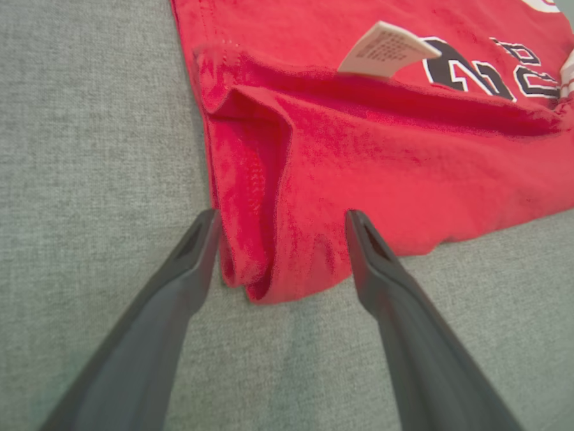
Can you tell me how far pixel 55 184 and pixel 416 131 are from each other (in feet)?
0.52

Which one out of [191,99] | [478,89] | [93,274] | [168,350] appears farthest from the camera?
[478,89]

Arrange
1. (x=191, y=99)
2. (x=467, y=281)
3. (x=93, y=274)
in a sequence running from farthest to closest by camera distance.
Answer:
(x=467, y=281), (x=191, y=99), (x=93, y=274)

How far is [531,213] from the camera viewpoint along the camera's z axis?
0.19 meters

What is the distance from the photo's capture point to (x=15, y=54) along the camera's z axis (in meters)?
0.10

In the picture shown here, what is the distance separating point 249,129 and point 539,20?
33.1 centimetres

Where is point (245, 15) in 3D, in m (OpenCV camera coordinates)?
(-0.020, -0.097, 0.145)

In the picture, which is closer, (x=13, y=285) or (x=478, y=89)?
(x=13, y=285)

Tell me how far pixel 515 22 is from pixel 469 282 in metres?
0.24

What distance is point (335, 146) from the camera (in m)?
0.14

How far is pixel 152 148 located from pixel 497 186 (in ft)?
0.58

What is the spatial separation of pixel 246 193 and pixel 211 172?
1.5cm

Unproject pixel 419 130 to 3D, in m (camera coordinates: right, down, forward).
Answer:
(0.069, -0.045, 0.165)

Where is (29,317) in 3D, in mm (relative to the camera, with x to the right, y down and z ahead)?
(-75, 30, 86)

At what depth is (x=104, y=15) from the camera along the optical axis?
0.12 meters

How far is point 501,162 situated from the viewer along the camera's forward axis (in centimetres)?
17.8

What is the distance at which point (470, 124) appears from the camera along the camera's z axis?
18.4cm

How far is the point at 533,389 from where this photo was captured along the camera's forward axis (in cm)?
16.7

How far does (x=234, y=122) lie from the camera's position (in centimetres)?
12.5

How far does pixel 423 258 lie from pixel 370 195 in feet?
0.13

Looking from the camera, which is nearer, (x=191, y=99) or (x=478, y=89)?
(x=191, y=99)

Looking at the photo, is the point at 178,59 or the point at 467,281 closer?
the point at 178,59

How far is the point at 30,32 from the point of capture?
10.5 centimetres
